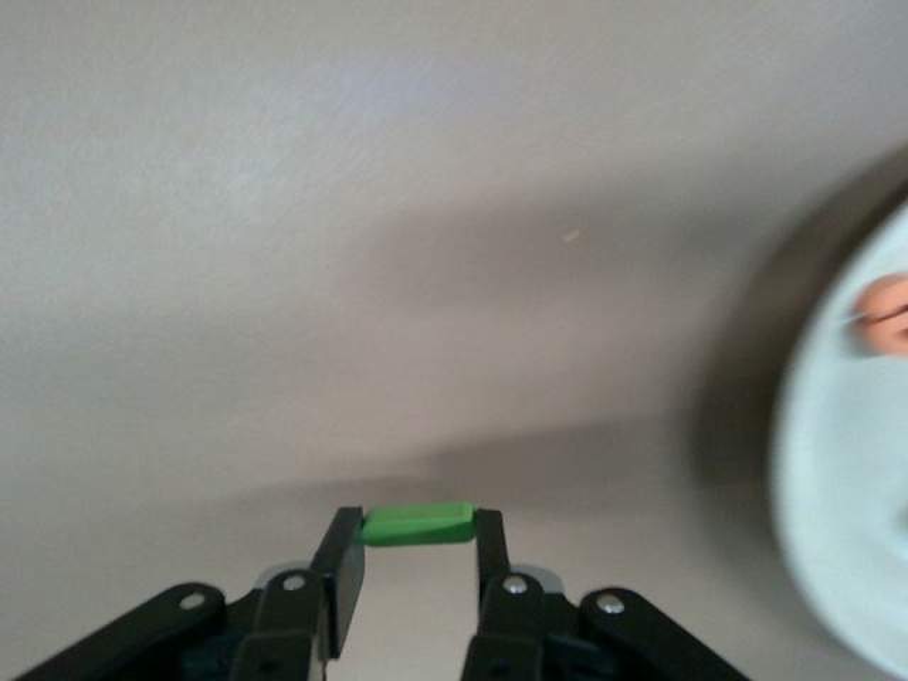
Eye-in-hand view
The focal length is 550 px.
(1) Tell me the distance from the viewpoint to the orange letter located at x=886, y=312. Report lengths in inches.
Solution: 6.4
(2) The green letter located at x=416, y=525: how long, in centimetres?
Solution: 3.2
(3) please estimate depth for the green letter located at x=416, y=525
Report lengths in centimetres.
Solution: 14.9
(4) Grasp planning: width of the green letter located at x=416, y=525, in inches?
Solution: 0.4
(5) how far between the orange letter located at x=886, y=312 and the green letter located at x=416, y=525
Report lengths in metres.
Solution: 0.152
